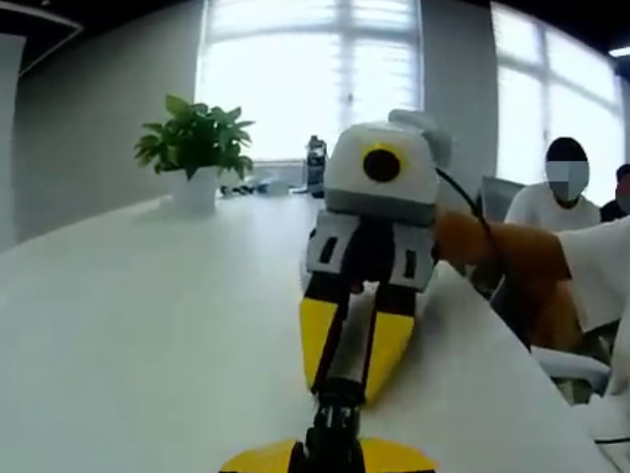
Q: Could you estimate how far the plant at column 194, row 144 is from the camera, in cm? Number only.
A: 83.3
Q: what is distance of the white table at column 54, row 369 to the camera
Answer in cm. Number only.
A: 14.2
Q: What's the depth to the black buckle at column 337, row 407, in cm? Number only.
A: 12.4
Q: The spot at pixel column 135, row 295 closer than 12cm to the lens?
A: nope
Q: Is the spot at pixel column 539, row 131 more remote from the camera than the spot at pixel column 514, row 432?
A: yep
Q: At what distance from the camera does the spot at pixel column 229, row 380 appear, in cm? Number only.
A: 15.5
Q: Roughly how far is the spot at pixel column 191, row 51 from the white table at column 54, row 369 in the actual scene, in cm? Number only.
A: 258.5
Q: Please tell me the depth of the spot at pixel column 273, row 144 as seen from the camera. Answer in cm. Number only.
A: 228.1
